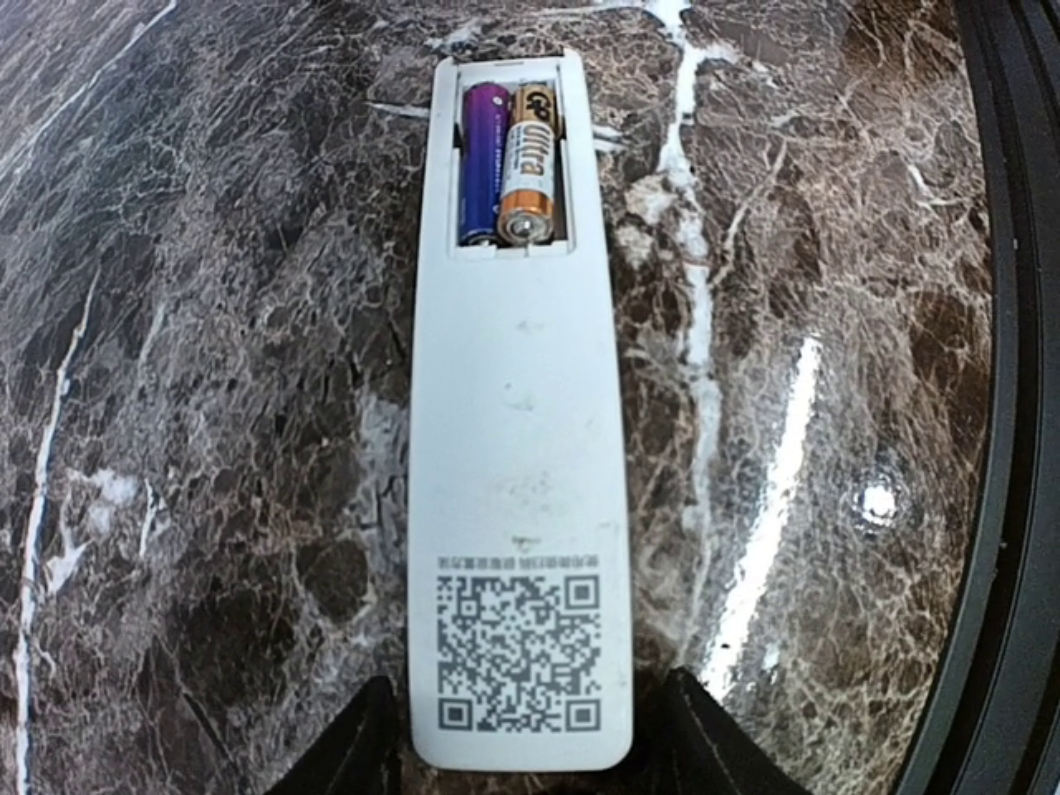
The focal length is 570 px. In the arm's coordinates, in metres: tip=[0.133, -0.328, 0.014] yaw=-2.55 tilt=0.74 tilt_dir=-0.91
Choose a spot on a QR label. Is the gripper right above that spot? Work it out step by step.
QR label: pixel (517, 636)
Going straight down, the gripper lands at: (529, 700)
Offset right in the picture ≈ -0.001 m
Offset up in the picture ≈ 0.014 m
Picture right, in the arm's axes = (cos(yaw), sin(yaw)) = (cos(-2.55), sin(-2.55)) = (-0.830, -0.558)
Picture up, in the arm's axes = (-sin(yaw), cos(yaw)) = (0.558, -0.830)
Move = offset right × picture right + offset up × picture up = -0.001 × (-0.830, -0.558) + 0.014 × (0.558, -0.830) = (0.009, -0.011) m
Target = tip + move = (0.133, -0.328) + (0.009, -0.011) = (0.142, -0.339) m
Distance to move = √(0.009² + (-0.011)²) = 0.014 m
Lined up (within 0.02 m)? 0.014 < 0.02, so yes
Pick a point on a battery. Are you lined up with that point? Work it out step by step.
Battery: pixel (487, 100)
Going straight down, the gripper lands at: (529, 700)
Offset right in the picture ≈ -0.006 m
Offset up in the picture ≈ 0.122 m
Picture right, in the arm's axes = (cos(yaw), sin(yaw)) = (cos(-2.55), sin(-2.55)) = (-0.830, -0.558)
Picture up, in the arm's axes = (-sin(yaw), cos(yaw)) = (0.558, -0.830)
Move = offset right × picture right + offset up × picture up = -0.006 × (-0.830, -0.558) + 0.122 × (0.558, -0.830) = (0.073, -0.098) m
Target = tip + move = (0.133, -0.328) + (0.073, -0.098) = (0.206, -0.426) m
Distance to move = √(0.073² + (-0.098)²) = 0.122 m
Lined up (within 0.02 m)? 0.122 ≥ 0.02, so no
